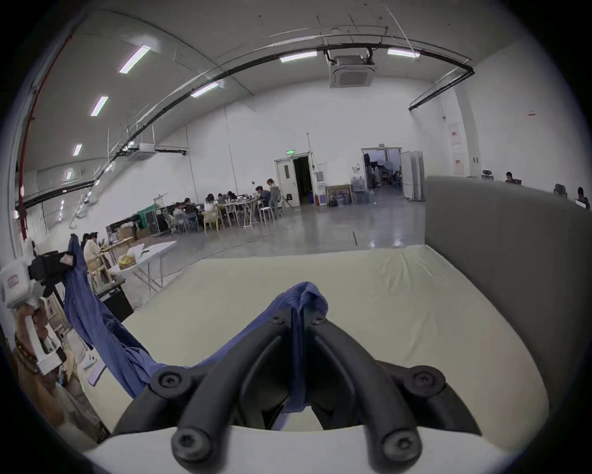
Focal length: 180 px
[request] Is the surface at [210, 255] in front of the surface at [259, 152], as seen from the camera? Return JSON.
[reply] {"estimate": true}
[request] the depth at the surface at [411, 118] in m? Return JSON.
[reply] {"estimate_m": 5.19}
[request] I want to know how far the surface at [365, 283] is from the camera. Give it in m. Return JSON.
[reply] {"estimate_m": 0.85}
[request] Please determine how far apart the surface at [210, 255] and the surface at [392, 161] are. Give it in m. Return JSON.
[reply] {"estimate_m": 7.81}
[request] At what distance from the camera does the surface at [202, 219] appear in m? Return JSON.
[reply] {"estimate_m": 5.65}
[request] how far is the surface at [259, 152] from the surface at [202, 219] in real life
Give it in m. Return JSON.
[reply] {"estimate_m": 3.65}
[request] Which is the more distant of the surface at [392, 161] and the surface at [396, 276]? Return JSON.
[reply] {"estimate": "surface at [392, 161]"}
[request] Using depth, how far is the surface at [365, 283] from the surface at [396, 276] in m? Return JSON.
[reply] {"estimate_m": 0.19}
